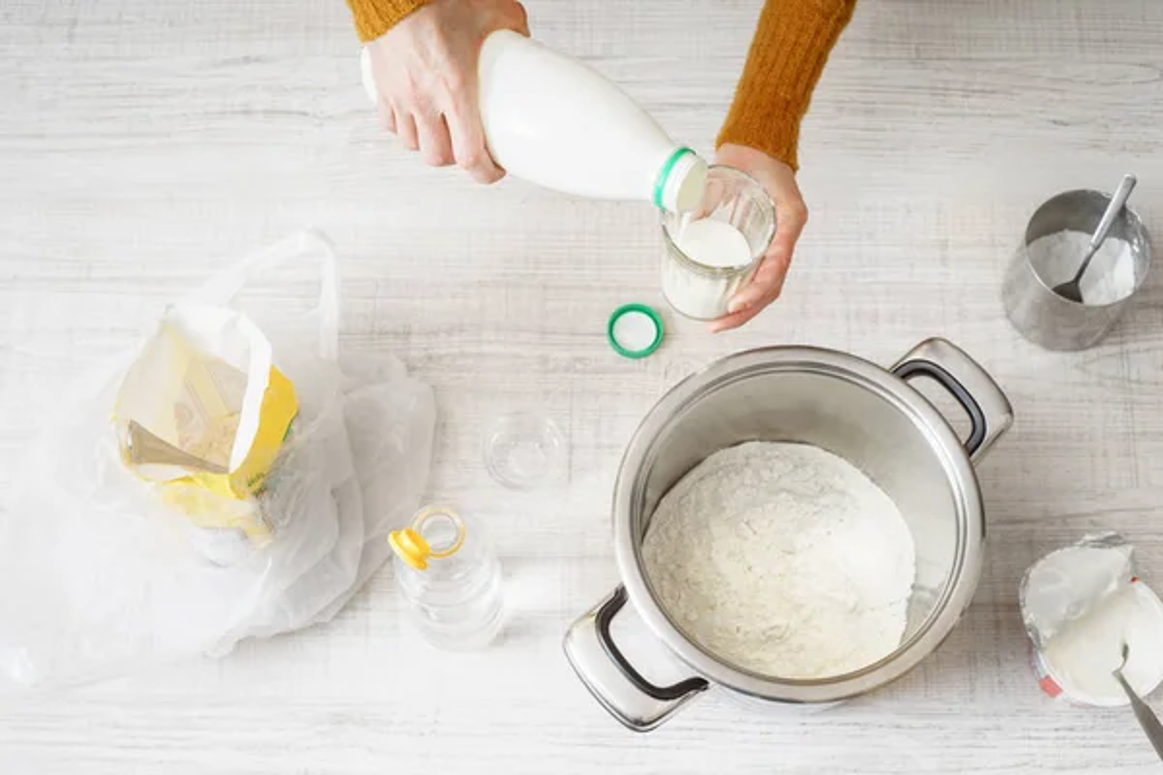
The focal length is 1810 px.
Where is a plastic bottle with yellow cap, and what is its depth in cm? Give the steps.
Position in the image: (448, 578)
Edges: (423, 508), (477, 648)
Size in the image = √((477 - 423)² + (648 - 508)²) = 150 px
True size ≈ 10.0 cm
Depth = focal length · true size / size in the image = 1810 · 10.0 / 150 = 120.7 cm
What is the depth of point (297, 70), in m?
1.378
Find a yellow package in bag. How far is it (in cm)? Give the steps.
Position in the image: (206, 417)
Edges: (190, 307), (223, 527)
Size in the image = √((223 - 190)² + (527 - 307)²) = 222 px
True size ≈ 14.3 cm
Depth = focal length · true size / size in the image = 1810 · 14.3 / 222 = 116.6 cm
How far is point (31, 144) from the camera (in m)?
1.362
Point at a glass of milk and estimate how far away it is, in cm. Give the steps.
Position in the image: (716, 243)
Edges: (681, 312), (749, 175)
Size in the image = √((749 - 681)² + (312 - 175)²) = 153 px
True size ≈ 9.9 cm
Depth = focal length · true size / size in the image = 1810 · 9.9 / 153 = 117.1 cm
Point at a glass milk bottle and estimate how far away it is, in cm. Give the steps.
Position in the image: (574, 126)
Edges: (365, 49), (698, 192)
Size in the image = √((698 - 365)² + (192 - 49)²) = 362 px
True size ≈ 21.9 cm
Depth = focal length · true size / size in the image = 1810 · 21.9 / 362 = 109.5 cm
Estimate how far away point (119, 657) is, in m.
1.203
